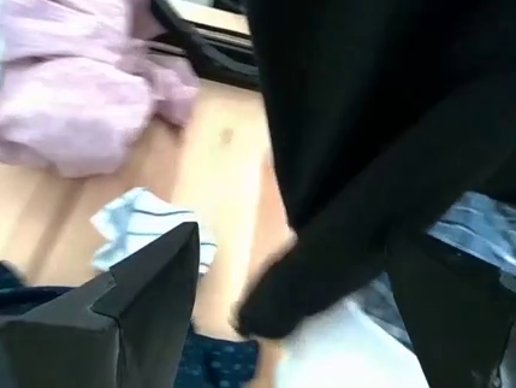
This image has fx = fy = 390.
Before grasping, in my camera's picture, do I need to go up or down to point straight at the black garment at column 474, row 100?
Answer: up
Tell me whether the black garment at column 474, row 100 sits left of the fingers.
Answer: No.
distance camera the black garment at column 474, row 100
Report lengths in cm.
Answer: 9.1
